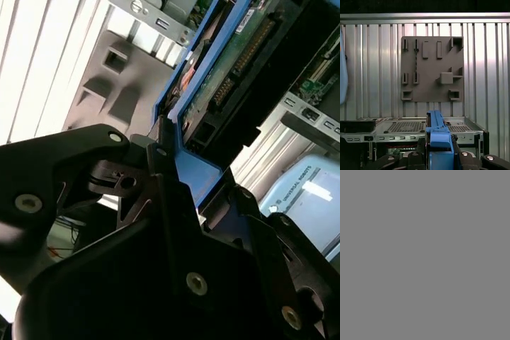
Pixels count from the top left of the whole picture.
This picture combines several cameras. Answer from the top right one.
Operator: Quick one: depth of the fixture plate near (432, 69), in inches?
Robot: roughly 18.1 inches
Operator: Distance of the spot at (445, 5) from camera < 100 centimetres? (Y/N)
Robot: N
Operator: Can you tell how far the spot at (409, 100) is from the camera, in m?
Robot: roughly 0.427 metres
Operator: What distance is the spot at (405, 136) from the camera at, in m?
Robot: roughly 0.298 metres
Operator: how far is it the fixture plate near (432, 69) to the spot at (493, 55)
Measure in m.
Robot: roughly 0.214 metres
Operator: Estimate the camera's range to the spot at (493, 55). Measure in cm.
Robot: roughly 47.0 centimetres
